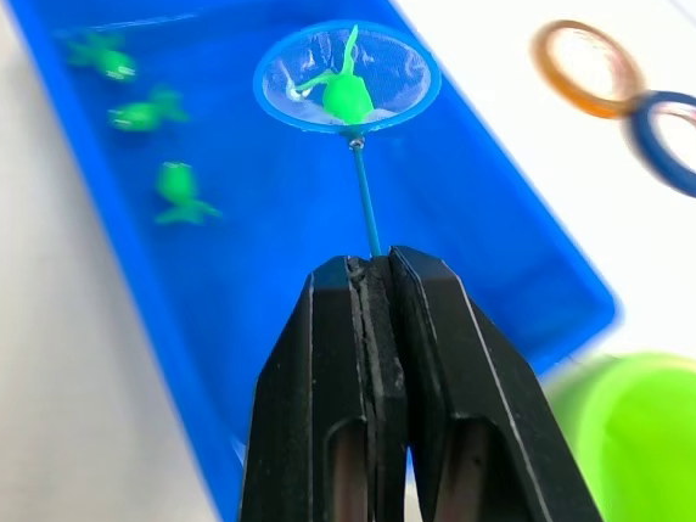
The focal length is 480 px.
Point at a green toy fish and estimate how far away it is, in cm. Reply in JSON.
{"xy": [140, 117], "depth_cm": 26.2}
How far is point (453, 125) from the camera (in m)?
0.26
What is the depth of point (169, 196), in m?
0.25
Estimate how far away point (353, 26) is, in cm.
20.0
